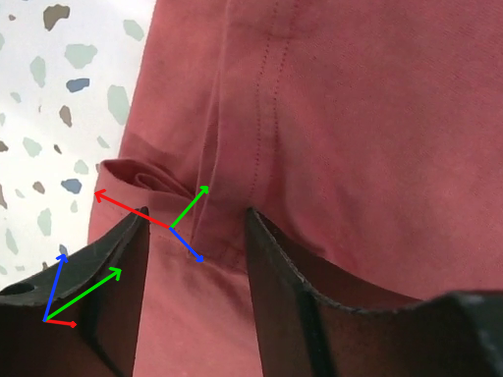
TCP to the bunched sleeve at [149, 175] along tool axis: 2.3 cm.
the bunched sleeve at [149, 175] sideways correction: 2.0 cm left.
